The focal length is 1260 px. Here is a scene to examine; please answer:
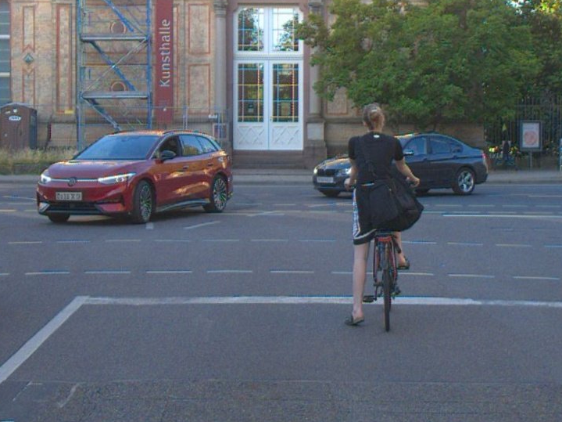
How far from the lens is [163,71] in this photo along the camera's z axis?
4411 cm

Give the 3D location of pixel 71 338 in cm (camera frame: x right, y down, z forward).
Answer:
(-159, 92, 965)

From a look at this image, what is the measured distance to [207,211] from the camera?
24.9 m

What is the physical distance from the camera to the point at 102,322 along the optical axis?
1058 centimetres

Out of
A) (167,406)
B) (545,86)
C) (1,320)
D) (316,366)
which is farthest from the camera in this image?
(545,86)

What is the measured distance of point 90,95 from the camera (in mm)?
45354

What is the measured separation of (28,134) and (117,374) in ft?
130

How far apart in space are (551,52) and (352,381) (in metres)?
44.4

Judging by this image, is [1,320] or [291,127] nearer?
[1,320]

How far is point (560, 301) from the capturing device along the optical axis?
39.5 feet

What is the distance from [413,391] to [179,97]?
132 ft

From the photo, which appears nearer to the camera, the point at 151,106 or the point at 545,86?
the point at 151,106

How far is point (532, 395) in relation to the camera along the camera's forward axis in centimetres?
772

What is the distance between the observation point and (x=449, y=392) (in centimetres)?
775

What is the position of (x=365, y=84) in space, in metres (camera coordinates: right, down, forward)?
(2.90, -4.14, 43.03)

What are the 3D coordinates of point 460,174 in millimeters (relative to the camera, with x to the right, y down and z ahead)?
(4335, -840, 30315)

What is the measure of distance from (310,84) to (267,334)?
37919 millimetres

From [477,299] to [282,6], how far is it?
36701mm

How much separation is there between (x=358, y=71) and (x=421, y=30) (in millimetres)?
3515

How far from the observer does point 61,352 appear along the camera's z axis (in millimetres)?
9106

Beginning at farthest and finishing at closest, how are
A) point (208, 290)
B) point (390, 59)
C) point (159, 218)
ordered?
point (390, 59), point (159, 218), point (208, 290)

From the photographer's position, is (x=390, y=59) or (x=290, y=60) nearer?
(x=390, y=59)

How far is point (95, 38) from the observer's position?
149ft
